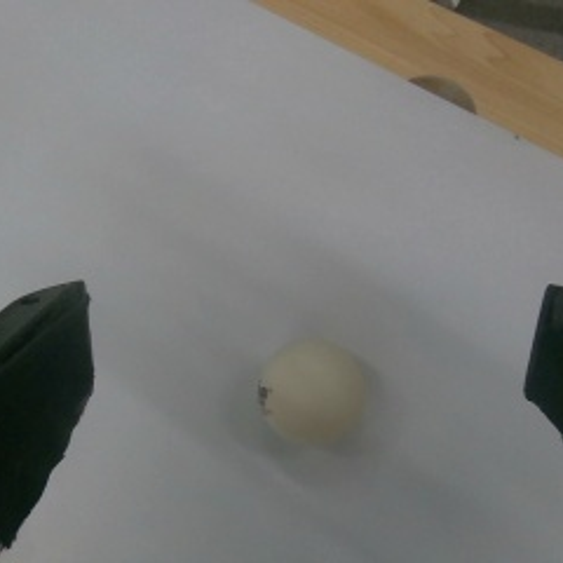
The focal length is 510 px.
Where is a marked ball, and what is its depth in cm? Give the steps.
Position in the image: (313, 392)
Endpoints: (259, 394), (369, 394)
Size in pixels = 369 - 259 = 110 px
Actual size ≈ 4.1 cm
Depth = focal length × actual size / size in pixels = 510 × 4.1 / 110 = 19.0 cm
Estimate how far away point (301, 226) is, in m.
0.250
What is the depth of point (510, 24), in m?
1.238
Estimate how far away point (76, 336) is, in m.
0.075
